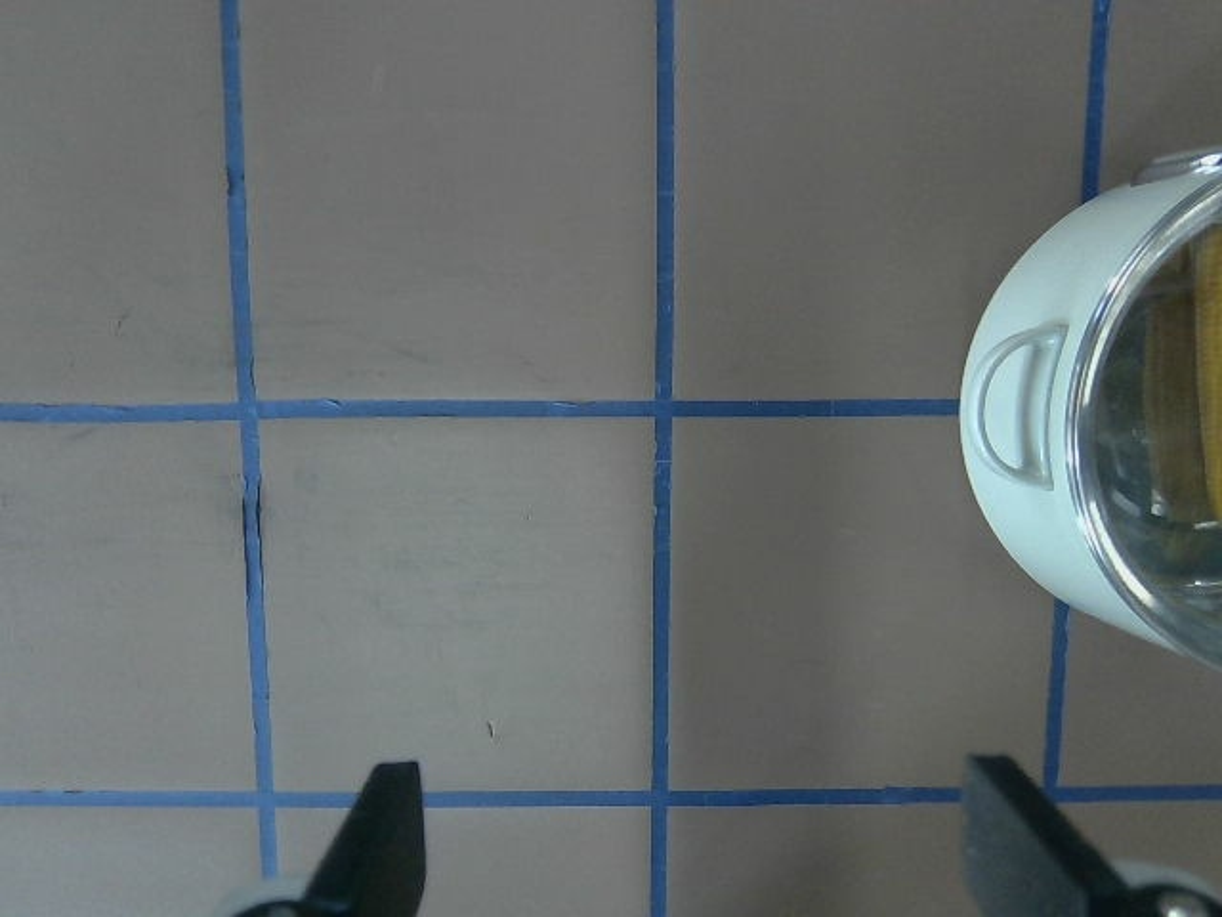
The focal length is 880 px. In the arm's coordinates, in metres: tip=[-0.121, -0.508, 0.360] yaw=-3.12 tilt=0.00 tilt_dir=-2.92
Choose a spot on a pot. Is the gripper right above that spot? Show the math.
Pot: pixel (1093, 377)
Spot straight below the gripper: (637, 494)
Offset right in the image ≈ 0.195 m
Offset up in the image ≈ 0.068 m
Image right, in the arm's axes = (cos(yaw), sin(yaw)) = (cos(-3.12), sin(-3.12)) = (-1.000, -0.022)
Image up, in the arm's axes = (-sin(yaw), cos(yaw)) = (0.022, -1.000)
Move = offset right * image right + offset up * image up = 0.195 * (-1.000, -0.022) + 0.068 * (0.022, -1.000) = (-0.194, -0.072) m
Target = tip + move = (-0.121, -0.508) + (-0.194, -0.072) = (-0.315, -0.580) m
Distance to move = sqrt((-0.194)^2 + (-0.072)^2) = 0.207 m
Lined up (within 0.02 m)? 0.207 >= 0.02, so no
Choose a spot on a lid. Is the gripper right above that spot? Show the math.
Lid: pixel (1148, 373)
Spot straight below the gripper: (637, 494)
Offset right in the image ≈ 0.282 m
Offset up in the image ≈ 0.069 m
Image right, in the arm's axes = (cos(yaw), sin(yaw)) = (cos(-3.12), sin(-3.12)) = (-1.000, -0.022)
Image up, in the arm's axes = (-sin(yaw), cos(yaw)) = (0.022, -1.000)
Move = offset right * image right + offset up * image up = 0.282 * (-1.000, -0.022) + 0.069 * (0.022, -1.000) = (-0.280, -0.075) m
Target = tip + move = (-0.121, -0.508) + (-0.280, -0.075) = (-0.401, -0.583) m
Distance to move = sqrt((-0.280)^2 + (-0.075)^2) = 0.290 m
Lined up (within 0.02 m)? 0.290 >= 0.02, so no
